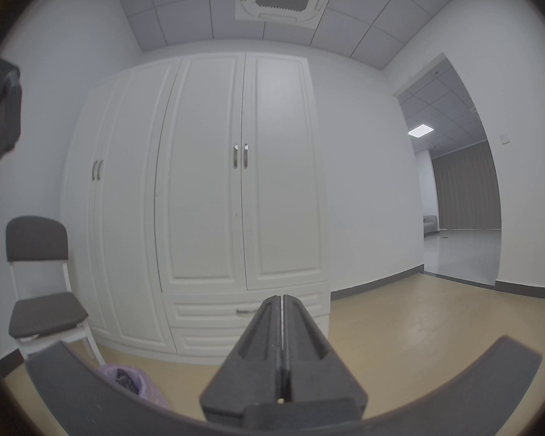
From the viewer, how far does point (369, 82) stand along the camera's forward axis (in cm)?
147.9

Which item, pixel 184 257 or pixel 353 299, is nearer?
pixel 184 257

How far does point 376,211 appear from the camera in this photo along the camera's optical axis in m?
1.40

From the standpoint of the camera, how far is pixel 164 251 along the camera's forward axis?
24.77 inches

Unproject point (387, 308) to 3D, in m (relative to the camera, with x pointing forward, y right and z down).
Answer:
(1.003, 0.900, 0.724)

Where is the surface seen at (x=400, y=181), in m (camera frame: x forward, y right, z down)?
(1.478, 1.441, -0.405)

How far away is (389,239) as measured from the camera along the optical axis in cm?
142.7

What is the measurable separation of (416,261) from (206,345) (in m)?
2.25

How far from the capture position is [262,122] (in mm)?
708

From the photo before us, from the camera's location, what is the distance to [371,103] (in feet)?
4.77

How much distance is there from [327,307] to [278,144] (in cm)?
82.9

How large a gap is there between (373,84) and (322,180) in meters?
2.03

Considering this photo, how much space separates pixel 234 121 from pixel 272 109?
0.673 feet

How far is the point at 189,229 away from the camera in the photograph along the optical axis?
0.65 metres

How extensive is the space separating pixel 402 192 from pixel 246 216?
1.78 metres

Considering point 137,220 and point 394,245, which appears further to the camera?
point 394,245

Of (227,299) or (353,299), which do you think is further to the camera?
(353,299)

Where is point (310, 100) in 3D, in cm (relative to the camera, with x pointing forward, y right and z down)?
(74.9, 20.6, -64.5)

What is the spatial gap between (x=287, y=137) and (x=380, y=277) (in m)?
1.59

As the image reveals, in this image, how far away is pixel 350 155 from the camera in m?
1.36

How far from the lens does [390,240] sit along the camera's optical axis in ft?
4.69
